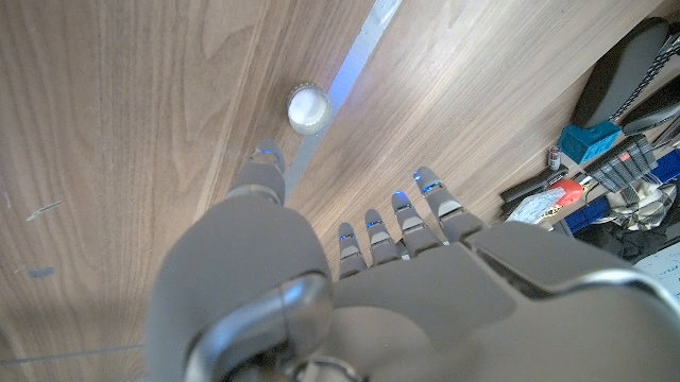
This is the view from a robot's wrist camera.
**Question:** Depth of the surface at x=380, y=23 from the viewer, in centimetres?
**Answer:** 18.5

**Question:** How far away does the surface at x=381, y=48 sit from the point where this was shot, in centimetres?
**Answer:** 19.9

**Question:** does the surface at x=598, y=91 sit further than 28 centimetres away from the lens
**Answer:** yes

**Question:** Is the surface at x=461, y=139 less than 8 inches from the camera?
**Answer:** no

